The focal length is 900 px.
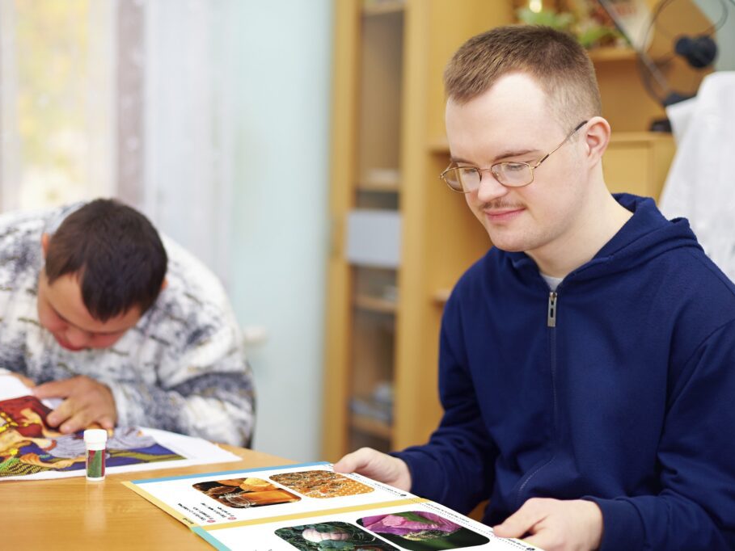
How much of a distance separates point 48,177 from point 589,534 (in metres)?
2.12

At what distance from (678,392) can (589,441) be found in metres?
0.14

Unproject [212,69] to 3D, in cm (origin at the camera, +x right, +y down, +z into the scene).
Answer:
(-51, -68, 298)

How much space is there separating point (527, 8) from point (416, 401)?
1.33 m

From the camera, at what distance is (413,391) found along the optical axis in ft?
9.80

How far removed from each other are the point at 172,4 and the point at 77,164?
0.60 metres

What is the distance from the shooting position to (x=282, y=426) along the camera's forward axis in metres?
3.34

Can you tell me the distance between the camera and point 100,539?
96 centimetres

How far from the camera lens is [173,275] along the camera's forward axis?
70.1 inches

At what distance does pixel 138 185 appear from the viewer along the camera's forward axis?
2.84m

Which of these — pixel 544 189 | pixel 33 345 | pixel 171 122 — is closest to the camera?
pixel 544 189

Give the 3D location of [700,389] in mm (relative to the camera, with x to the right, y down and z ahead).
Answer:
(415, 142, 1120)

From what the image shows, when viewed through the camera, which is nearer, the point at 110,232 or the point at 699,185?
the point at 110,232

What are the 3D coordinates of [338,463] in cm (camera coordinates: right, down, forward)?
(-4, 26, 125)

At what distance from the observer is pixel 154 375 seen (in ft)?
5.68

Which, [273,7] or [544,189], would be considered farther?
[273,7]

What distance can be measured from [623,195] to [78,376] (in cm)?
95

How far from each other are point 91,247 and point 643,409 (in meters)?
0.93

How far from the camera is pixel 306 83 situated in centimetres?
330

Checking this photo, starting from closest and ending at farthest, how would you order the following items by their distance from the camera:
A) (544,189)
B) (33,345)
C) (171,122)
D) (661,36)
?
(544,189) → (33,345) → (661,36) → (171,122)

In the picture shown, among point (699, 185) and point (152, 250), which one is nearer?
point (152, 250)

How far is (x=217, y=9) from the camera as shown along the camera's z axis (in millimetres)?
2960

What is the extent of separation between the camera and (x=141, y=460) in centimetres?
131
